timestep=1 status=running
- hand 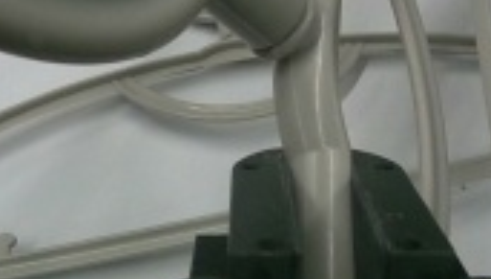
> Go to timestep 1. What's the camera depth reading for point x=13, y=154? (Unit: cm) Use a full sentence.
From where the picture was taken, point x=13, y=154 is about 29.0 cm away.
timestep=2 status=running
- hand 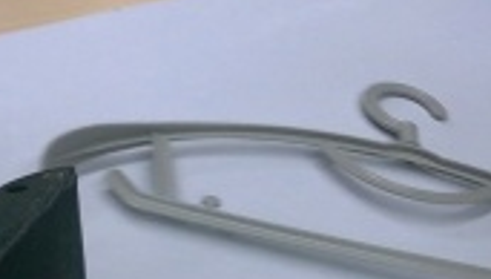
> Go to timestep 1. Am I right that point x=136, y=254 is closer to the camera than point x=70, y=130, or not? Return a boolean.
True
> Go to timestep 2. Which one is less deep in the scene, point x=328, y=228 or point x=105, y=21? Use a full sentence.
Of point x=328, y=228 and point x=105, y=21, the camera is closer to point x=328, y=228.
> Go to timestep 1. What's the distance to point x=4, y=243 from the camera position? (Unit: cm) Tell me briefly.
Looking through the camera, point x=4, y=243 is about 25.9 cm away.
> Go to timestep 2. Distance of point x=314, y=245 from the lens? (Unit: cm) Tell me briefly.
The photo places point x=314, y=245 at a depth of 33.6 cm.
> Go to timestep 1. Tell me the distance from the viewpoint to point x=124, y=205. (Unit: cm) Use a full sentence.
Relative to the camera, point x=124, y=205 sits at a depth of 27.3 cm.
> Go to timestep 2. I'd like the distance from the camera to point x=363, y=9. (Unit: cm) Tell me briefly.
Looking through the camera, point x=363, y=9 is about 56.8 cm away.
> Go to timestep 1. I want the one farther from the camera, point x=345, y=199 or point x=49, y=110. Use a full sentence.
Measured from the camera, the farther of point x=345, y=199 and point x=49, y=110 is point x=49, y=110.
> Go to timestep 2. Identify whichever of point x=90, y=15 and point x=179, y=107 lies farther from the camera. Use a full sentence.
Comparing how far point x=90, y=15 and point x=179, y=107 are from the camera, the farther is point x=90, y=15.
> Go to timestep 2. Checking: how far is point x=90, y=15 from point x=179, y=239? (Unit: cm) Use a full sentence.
Taking depth into account, point x=90, y=15 and point x=179, y=239 are 23.4 cm apart.
